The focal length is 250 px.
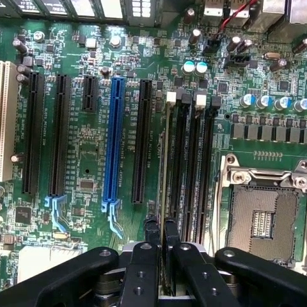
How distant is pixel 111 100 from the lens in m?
0.181

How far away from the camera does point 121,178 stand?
189mm

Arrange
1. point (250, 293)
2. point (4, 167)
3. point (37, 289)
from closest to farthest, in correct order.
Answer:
point (37, 289) < point (250, 293) < point (4, 167)

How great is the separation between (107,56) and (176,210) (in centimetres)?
12.6

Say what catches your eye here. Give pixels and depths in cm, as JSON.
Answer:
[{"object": "ram", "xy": [164, 160], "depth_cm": 18.4}, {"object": "CPU socket", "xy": [258, 218], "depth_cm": 19.2}]

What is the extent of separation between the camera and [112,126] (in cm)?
18.1

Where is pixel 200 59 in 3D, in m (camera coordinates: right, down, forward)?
(0.035, -0.071, 0.191)

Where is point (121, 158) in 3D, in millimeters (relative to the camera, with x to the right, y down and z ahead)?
(-25, 4, 189)

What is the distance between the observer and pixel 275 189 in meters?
0.191

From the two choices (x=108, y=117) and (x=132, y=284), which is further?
(x=108, y=117)

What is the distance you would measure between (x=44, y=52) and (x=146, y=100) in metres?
0.087

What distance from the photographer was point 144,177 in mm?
186

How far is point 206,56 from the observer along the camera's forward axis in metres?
0.191

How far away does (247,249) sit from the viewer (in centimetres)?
19.1

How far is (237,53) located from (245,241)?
14.1 centimetres

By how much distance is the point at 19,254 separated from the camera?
0.186 metres

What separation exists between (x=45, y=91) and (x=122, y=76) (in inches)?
2.33

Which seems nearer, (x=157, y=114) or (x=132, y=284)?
(x=132, y=284)
